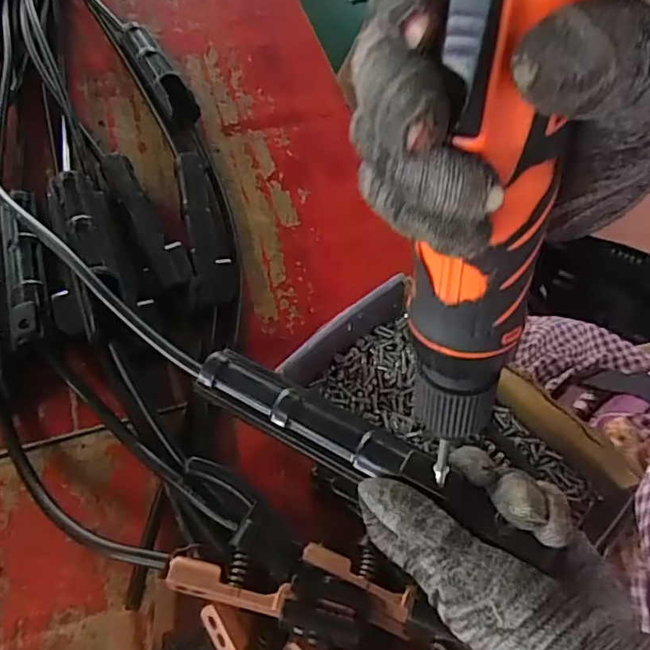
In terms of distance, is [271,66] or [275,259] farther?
[271,66]

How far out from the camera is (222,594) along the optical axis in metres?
0.300

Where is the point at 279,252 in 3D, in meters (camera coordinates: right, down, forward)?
(-0.039, -0.061, 0.480)

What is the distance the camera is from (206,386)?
0.326m

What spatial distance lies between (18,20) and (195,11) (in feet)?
0.620

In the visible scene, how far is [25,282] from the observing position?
0.421 metres

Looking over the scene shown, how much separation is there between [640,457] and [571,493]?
0.164 ft

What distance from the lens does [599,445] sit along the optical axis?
35.3 centimetres

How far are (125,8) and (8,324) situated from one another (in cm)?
43.9

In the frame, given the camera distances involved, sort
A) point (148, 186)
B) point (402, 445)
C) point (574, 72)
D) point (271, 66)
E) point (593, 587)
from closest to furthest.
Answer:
point (574, 72) → point (593, 587) → point (402, 445) → point (148, 186) → point (271, 66)

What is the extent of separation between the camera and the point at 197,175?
486 mm

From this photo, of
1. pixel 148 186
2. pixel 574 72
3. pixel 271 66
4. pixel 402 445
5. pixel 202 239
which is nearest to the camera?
pixel 574 72

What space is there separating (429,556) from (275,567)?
9.5cm

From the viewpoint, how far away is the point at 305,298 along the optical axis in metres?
0.458

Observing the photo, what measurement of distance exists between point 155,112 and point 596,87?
0.499 m

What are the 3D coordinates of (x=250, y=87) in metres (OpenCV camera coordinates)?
(-0.077, -0.244, 0.574)

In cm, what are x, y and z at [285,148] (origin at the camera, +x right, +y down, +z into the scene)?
(-3.8, -16.9, 53.5)

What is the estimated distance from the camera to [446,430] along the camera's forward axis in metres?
0.235

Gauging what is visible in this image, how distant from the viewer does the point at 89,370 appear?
1.358 feet

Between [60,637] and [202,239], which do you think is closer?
[60,637]

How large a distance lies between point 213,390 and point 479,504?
0.152m

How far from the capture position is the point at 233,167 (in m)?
0.523

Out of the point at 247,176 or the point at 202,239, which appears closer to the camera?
the point at 202,239
